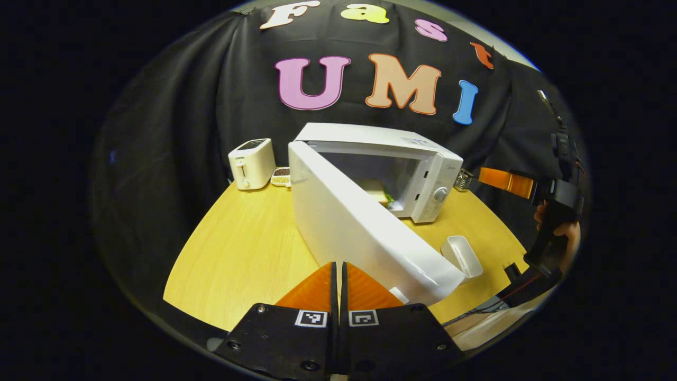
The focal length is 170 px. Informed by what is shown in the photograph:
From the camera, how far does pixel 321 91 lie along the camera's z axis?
13.43 inches

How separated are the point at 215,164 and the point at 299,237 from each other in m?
0.484

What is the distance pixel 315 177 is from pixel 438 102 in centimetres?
44.8

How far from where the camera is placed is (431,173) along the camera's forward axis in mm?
217

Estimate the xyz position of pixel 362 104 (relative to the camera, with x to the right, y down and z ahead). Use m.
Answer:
(0.061, -0.249, 0.361)

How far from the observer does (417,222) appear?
0.878 feet

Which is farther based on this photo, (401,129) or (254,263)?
(401,129)

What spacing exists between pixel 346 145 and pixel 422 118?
33.6 cm

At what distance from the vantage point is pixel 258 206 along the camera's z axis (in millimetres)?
302

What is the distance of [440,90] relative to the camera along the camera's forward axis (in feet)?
1.027

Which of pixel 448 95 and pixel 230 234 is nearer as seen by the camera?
pixel 230 234

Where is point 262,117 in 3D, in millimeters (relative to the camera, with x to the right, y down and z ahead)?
(-202, -233, 379)

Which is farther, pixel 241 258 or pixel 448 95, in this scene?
pixel 448 95

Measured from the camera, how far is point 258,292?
6.07 inches

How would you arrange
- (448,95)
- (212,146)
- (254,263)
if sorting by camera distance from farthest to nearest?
(212,146) → (448,95) → (254,263)

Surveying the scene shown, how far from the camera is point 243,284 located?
15.9cm

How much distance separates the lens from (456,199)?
35.1cm

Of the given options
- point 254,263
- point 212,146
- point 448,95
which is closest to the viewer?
point 254,263

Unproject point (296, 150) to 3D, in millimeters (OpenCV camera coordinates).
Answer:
(-43, -51, 168)

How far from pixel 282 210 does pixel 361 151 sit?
7.47 inches

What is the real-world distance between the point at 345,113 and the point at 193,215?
2.108ft

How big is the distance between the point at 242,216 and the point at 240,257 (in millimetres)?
101

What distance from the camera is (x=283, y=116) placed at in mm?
383
